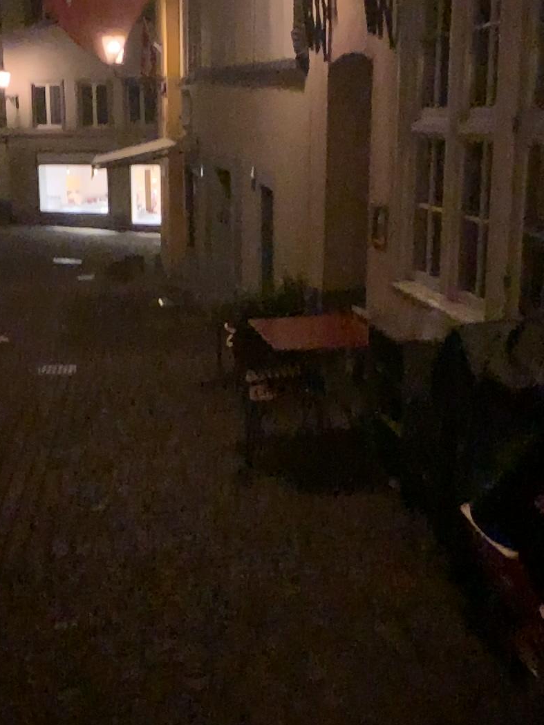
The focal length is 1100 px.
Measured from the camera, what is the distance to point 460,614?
13.4ft

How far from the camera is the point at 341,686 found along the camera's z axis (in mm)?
3504

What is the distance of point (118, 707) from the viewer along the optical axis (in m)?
3.36

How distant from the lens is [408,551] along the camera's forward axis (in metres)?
4.83

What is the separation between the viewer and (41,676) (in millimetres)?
3595
